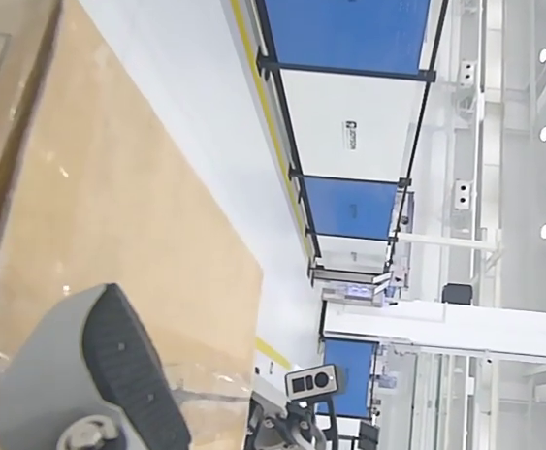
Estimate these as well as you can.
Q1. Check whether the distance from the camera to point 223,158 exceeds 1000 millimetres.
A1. Yes.

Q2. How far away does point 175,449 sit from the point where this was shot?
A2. 10 centimetres.

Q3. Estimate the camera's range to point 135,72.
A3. 185 centimetres.

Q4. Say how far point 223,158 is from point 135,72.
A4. 101 centimetres.

